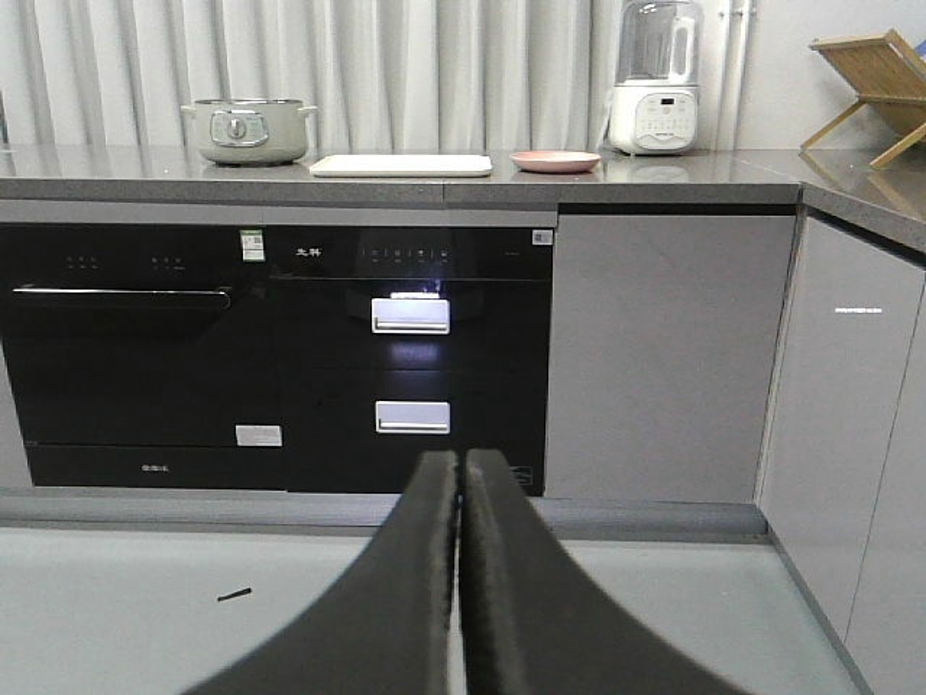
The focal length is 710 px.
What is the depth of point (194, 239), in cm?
145.4
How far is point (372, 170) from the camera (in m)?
1.479
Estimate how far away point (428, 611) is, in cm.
7.2
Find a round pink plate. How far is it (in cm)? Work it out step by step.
Location: (541, 159)
Opposite edges: (515, 162), (596, 162)
Apparent size = 596 − 515 = 81 px
Actual size ≈ 16.8 cm
Depth = focal length × actual size ÷ apparent size = 710 × 16.8 ÷ 81 = 147.3 cm
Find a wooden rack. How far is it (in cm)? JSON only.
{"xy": [886, 73], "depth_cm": 157.6}
